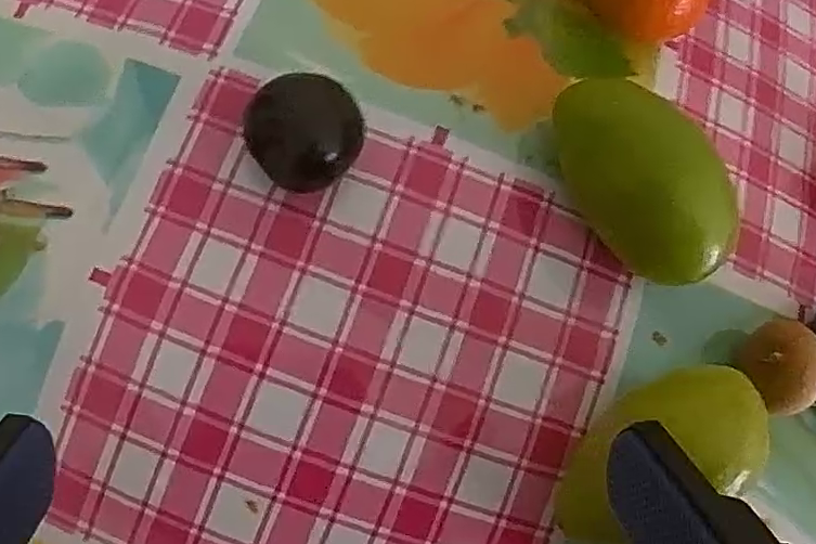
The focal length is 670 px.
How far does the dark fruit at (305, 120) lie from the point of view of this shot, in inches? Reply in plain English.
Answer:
The dark fruit at (305, 120) has a depth from the camera of 5.6 in.
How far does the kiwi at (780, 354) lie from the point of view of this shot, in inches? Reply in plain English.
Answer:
The kiwi at (780, 354) has a depth from the camera of 5.3 in.
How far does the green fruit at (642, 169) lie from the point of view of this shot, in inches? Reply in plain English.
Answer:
The green fruit at (642, 169) has a depth from the camera of 5.3 in.
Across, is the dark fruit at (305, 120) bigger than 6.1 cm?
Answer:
nope
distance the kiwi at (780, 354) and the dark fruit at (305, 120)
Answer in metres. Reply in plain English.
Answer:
The straight-line distance between the kiwi at (780, 354) and the dark fruit at (305, 120) is 0.129 m.
